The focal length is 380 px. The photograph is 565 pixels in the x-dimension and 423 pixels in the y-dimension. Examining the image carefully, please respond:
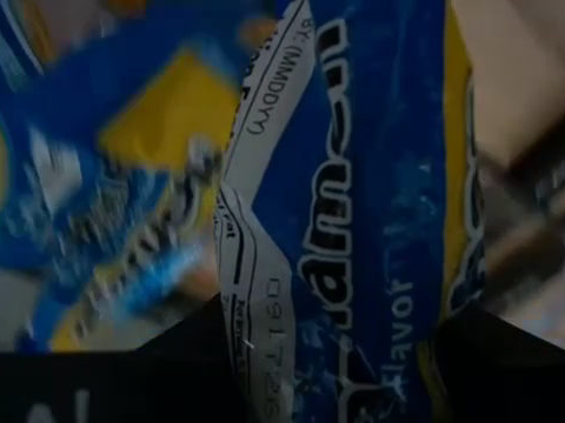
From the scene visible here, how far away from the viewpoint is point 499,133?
182 mm

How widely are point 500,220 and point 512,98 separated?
66 mm

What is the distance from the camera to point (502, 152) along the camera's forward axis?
0.615 feet

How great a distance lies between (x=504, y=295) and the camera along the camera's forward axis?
23.3 cm

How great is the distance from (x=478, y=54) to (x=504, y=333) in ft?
0.46

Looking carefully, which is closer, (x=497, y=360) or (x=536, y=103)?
(x=497, y=360)

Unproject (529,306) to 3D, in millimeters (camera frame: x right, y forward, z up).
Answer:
(161, 240, -62)

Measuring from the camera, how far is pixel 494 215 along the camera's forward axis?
200mm

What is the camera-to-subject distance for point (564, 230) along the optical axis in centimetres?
20.5

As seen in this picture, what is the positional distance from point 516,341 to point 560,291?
22.5cm

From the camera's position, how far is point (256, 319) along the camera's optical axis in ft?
0.20

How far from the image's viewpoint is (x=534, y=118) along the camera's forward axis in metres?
0.18

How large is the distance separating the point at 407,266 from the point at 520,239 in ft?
0.62

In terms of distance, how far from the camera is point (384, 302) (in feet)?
0.19

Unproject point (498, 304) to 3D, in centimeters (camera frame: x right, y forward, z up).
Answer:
(13.9, 23.7, -6.0)

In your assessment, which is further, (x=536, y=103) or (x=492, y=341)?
(x=536, y=103)

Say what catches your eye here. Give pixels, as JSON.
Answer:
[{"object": "blue packet", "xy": [373, 200]}]

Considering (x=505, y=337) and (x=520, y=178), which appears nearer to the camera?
(x=505, y=337)
